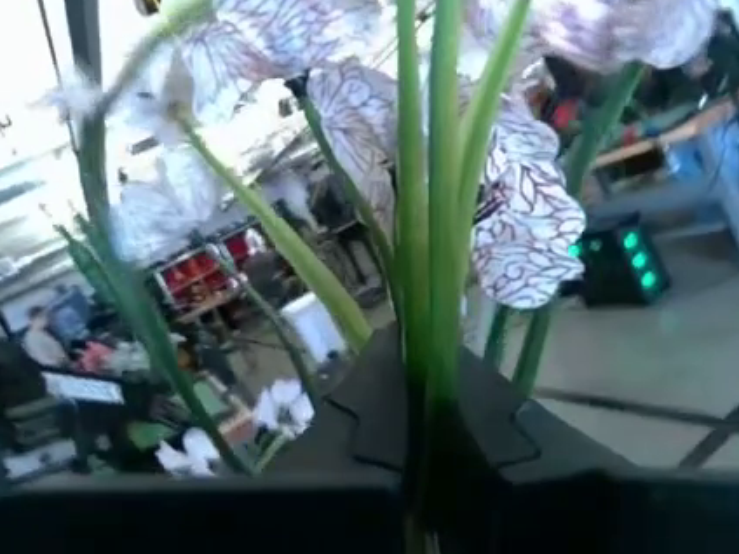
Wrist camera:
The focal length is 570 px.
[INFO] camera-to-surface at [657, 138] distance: 109.6 inches.
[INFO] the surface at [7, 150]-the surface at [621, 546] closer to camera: The surface at [621, 546].
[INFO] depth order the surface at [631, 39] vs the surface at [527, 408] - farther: The surface at [631, 39].
